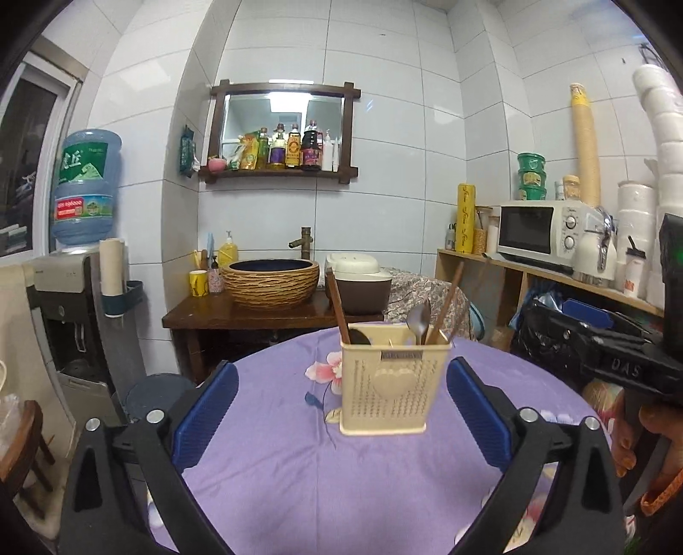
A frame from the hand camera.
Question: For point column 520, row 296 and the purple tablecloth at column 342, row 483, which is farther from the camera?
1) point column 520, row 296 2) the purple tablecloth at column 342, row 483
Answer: 1

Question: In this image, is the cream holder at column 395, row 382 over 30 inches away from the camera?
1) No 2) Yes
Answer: 1

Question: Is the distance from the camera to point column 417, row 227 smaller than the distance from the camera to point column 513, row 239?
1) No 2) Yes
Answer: 1

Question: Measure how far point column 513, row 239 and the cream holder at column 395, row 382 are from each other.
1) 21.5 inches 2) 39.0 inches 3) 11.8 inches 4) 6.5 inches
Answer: 2

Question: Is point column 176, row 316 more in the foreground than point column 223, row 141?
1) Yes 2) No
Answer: 1

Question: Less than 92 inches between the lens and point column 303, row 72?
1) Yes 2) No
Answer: 1

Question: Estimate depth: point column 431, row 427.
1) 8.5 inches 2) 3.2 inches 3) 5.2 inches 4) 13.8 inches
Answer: 4

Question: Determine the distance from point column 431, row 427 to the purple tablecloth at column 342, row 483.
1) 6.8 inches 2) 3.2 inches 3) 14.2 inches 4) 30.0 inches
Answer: 1

